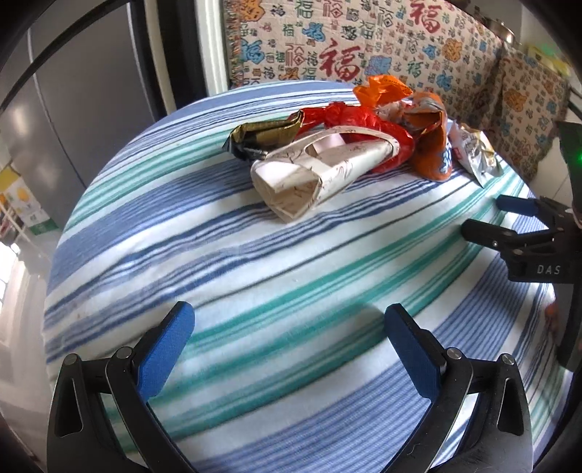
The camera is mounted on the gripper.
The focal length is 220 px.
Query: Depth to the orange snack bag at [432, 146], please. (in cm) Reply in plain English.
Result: 15.0 cm, roughly.
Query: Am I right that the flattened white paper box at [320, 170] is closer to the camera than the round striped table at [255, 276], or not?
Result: Yes
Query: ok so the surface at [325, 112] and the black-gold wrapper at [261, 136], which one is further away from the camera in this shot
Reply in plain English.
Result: That's the surface at [325, 112].
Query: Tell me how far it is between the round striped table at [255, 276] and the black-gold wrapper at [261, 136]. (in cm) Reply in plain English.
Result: About 8.0 cm, straight-line.
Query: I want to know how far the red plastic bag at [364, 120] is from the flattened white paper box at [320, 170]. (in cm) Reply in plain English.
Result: Around 8.9 cm, point to point.
